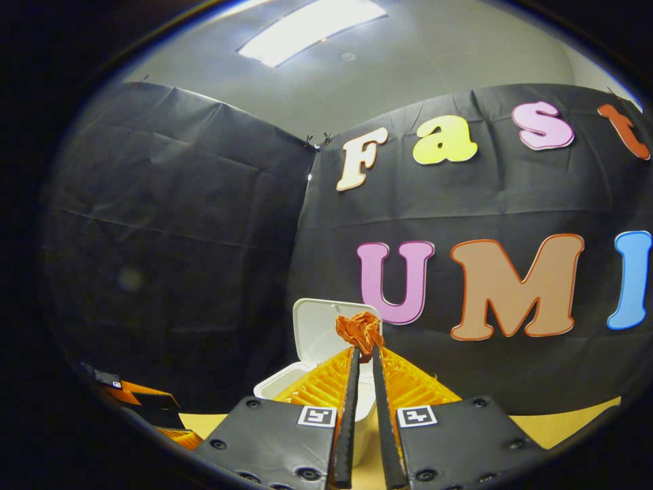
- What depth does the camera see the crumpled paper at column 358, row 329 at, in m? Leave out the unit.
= 0.155
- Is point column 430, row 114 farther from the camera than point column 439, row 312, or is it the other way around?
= point column 430, row 114
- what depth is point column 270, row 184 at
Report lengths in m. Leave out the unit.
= 1.007
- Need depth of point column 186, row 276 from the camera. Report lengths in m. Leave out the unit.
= 0.689
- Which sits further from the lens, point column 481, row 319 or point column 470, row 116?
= point column 470, row 116
